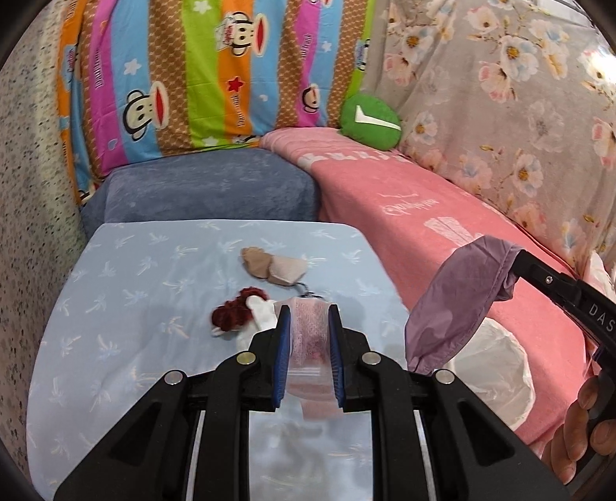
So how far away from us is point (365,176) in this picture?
It's about 772 millimeters away.

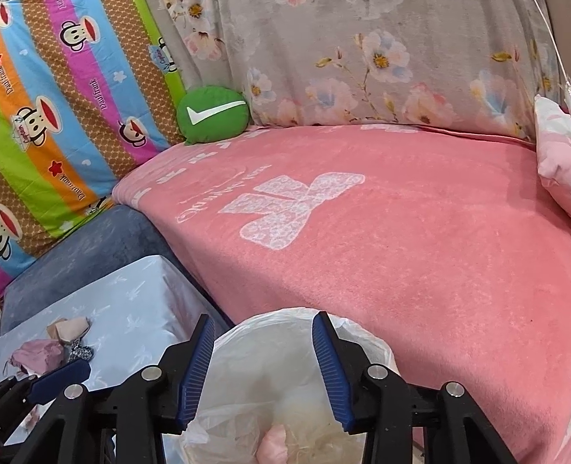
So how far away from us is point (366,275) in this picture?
It's about 329 millimeters away.

